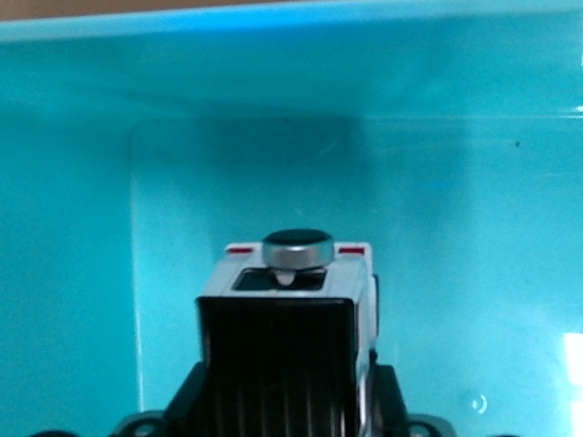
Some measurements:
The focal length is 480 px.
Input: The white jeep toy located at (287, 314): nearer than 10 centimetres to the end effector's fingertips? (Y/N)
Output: Y
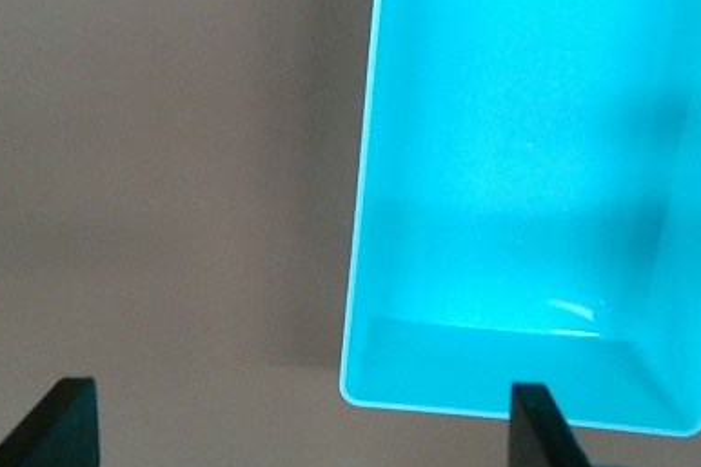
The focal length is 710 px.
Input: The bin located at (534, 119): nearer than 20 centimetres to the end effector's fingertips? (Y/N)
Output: N
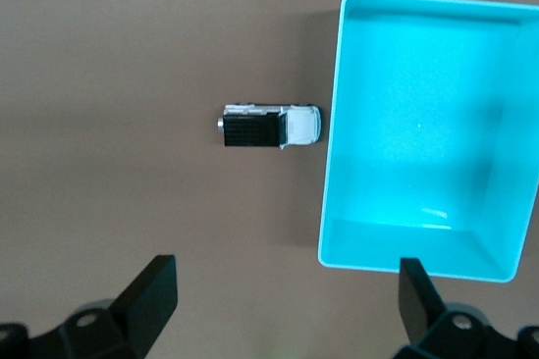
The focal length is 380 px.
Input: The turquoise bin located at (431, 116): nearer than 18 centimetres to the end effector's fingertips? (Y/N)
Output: N
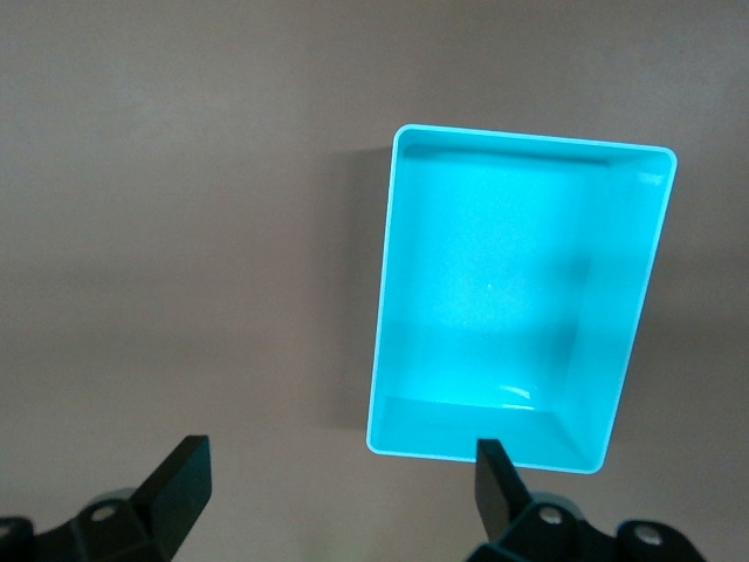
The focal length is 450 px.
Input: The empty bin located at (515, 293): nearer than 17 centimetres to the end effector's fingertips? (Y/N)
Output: N
